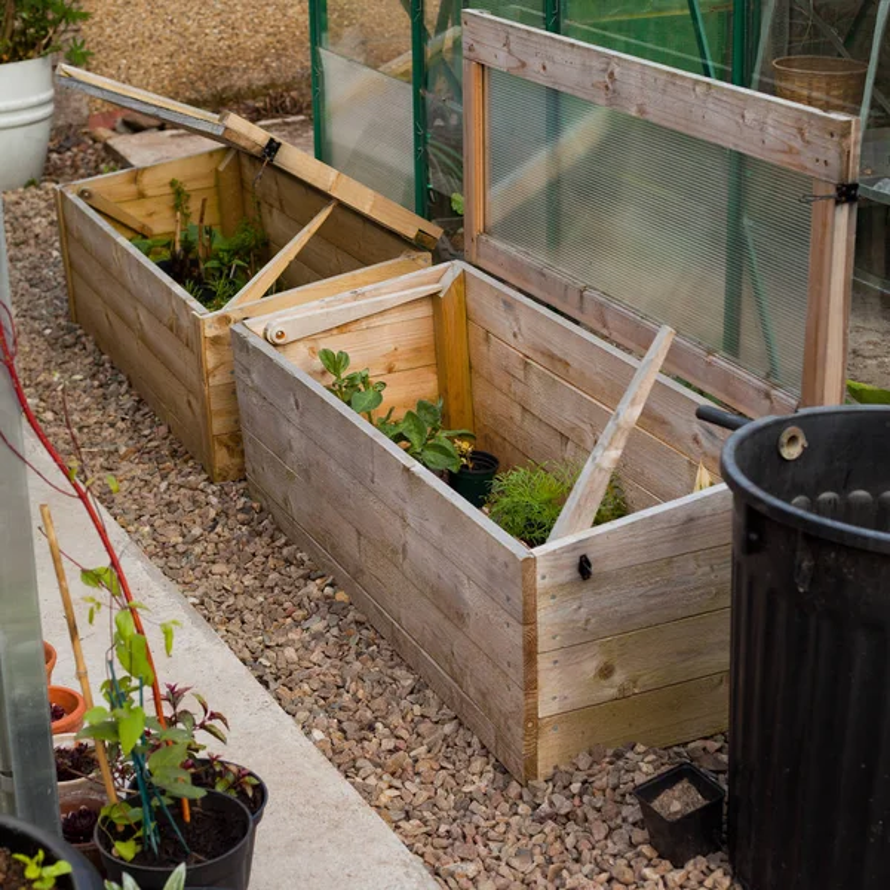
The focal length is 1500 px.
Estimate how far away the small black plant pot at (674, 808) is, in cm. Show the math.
Edge pixels: (667, 768), (704, 856)
Real size ≈ 19.6 cm
Size in the image = √((704 − 667)² + (856 − 768)²) = 95 px
Depth = focal length × real size ÷ size in the image = 1500 × 19.6 ÷ 95 = 309.5 cm
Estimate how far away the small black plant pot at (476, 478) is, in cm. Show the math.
Edge pixels: (492, 455), (460, 495)
Real size ≈ 15.4 cm
Size in the image = √((492 − 460)² + (495 − 455)²) = 51 px
Depth = focal length × real size ÷ size in the image = 1500 × 15.4 ÷ 51 = 452.9 cm
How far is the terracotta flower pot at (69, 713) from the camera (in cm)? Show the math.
Edge pixels: (59, 685), (59, 734)
Real size ≈ 11.0 cm
Size in the image = 734 − 685 = 49 px
Depth = focal length × real size ÷ size in the image = 1500 × 11.0 ÷ 49 = 336.7 cm
